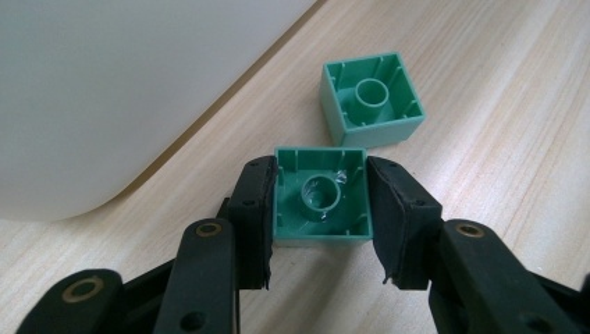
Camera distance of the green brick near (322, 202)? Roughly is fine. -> 4 in
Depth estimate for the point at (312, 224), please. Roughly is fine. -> 4 in
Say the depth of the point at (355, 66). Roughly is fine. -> 4 in
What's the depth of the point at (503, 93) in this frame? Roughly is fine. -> 6 in
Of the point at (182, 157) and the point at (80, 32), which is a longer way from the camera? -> the point at (182, 157)
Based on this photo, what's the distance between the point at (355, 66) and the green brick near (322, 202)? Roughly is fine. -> 2 in
